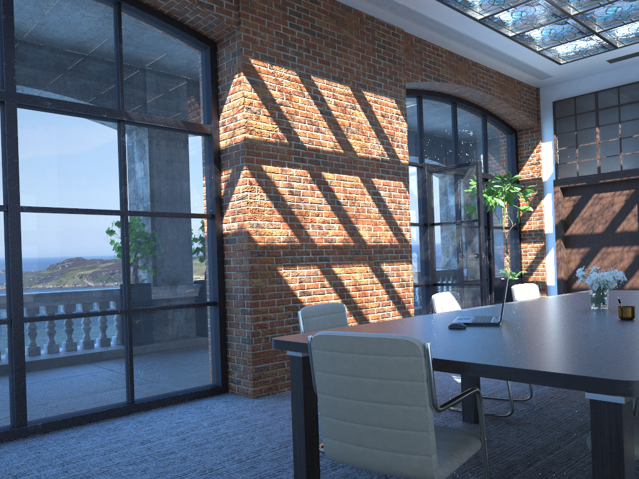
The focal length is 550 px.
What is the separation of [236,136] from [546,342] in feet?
11.5

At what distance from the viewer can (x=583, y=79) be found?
8.69 meters

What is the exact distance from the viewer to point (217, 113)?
5286 millimetres

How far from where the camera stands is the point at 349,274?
233 inches

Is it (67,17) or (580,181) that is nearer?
(67,17)

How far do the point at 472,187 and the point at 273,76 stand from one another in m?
3.23

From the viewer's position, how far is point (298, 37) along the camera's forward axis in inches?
217

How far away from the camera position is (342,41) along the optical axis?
5933 millimetres

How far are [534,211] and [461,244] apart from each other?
8.63 feet

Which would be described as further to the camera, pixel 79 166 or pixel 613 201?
pixel 613 201

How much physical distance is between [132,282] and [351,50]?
11.1 feet

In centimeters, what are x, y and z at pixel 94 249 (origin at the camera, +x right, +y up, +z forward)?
(-184, 10, 453)

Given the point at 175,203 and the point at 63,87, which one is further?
the point at 175,203

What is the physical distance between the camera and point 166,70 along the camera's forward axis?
5024mm

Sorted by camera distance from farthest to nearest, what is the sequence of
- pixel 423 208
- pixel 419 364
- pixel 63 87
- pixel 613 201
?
pixel 613 201, pixel 423 208, pixel 63 87, pixel 419 364

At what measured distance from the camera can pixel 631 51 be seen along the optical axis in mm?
7685

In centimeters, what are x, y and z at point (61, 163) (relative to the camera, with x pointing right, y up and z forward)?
(-204, 77, 437)

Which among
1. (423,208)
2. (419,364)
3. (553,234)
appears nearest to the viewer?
(419,364)

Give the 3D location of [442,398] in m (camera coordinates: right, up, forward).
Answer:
(1.06, -1.18, 4.76)

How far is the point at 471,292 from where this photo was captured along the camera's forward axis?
7.26 meters

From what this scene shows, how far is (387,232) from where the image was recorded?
20.9 feet

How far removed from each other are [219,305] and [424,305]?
3.36 metres

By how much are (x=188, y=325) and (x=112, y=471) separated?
1.92m
